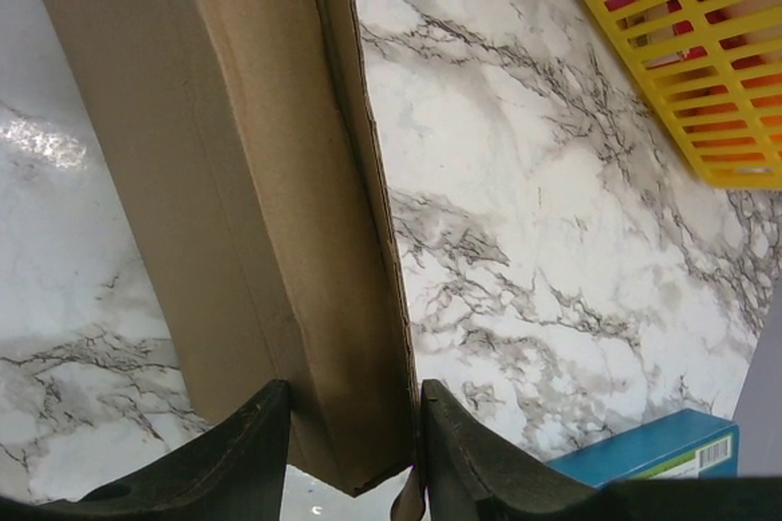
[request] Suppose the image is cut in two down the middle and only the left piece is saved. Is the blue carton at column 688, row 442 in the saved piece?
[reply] no
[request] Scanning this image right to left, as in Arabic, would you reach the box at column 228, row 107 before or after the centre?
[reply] after
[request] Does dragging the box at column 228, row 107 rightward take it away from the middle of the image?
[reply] no
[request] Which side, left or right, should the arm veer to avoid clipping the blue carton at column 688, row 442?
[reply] left
